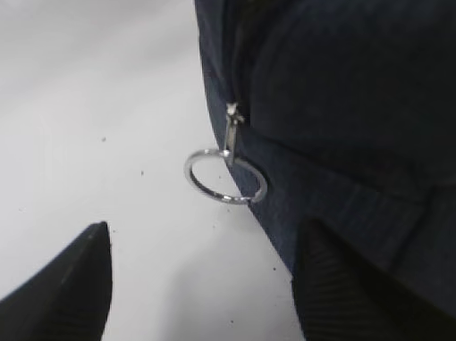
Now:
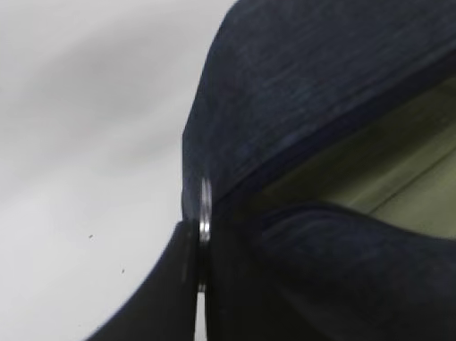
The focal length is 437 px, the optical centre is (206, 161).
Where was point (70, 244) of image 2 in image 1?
[76, 143]
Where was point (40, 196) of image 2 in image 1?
[42, 96]
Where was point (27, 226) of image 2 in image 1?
[27, 127]
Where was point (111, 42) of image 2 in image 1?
out of view
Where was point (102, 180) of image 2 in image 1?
[112, 76]
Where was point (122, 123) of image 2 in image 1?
[133, 16]
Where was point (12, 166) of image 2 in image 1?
[10, 68]
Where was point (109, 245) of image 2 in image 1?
[121, 143]
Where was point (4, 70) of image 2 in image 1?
out of view
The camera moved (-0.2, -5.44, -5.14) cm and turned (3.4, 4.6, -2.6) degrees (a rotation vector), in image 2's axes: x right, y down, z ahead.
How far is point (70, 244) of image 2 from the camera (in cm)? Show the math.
Match in image 1: (76, 143)
Lens distortion: small
Corrected for the turn = (76, 143) rotated by (-3.4, -4.6, 2.6) degrees = (37, 162)
Shift in y = 162 − 244 = -82 px
Pixels from centre = 162 − 161 = 1 px
Depth = (focal length × move down − pixels from centre × move ahead) ÷ shift = (437 × (-5.44) − 1 × (-5.14)) ÷ (-82) = (-2377.28 − (-5.14)) ÷ (-82) = -2372.14 ÷ (-82) = 28.9 cm
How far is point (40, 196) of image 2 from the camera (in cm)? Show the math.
Match in image 1: (42, 96)
Lens distortion: small
Corrected for the turn = (42, 96) rotated by (-3.4, -4.6, 2.6) degrees = (5, 112)
Shift in y = 112 − 196 = -84 px
Pixels from centre = 112 − 161 = -49 px
Depth = (focal length × move down − pixels from centre × move ahead) ÷ shift = (437 × (-5.44) − (-49) × (-5.14)) ÷ (-84) = (-2377.28 − 251.86) ÷ (-84) = -2629.14 ÷ (-84) = 31.3 cm
